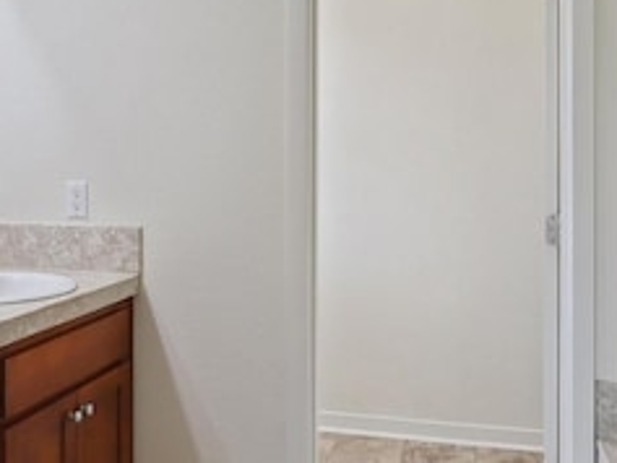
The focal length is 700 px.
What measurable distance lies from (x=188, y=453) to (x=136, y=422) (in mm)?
183

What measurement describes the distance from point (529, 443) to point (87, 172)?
2138 mm

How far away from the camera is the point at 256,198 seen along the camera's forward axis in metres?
2.02

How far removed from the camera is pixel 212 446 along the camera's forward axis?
214cm

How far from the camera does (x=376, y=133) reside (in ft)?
10.1

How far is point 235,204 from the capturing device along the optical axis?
80.4 inches

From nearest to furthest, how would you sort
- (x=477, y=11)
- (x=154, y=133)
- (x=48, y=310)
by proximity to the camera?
(x=48, y=310) < (x=154, y=133) < (x=477, y=11)

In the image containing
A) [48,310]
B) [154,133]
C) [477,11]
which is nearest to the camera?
[48,310]

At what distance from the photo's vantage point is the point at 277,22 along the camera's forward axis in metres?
1.94

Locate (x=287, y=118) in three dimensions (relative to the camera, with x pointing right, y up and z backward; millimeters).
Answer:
(-63, 332, -1963)

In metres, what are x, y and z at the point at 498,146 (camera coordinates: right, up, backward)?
(0.79, 0.37, -2.94)

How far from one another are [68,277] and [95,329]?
24cm

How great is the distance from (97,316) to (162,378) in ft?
1.04

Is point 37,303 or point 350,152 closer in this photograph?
point 37,303

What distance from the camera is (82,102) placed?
6.92 ft

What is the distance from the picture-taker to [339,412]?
3.27 meters

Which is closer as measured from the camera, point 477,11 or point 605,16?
point 605,16

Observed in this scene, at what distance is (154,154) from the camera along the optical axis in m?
2.08

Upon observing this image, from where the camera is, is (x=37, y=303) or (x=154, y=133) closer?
(x=37, y=303)

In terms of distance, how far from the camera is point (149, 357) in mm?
2150

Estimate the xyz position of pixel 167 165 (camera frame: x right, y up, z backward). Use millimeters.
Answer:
(-426, 210, -2074)

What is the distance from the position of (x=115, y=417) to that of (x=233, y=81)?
103 cm

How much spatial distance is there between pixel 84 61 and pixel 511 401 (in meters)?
2.21
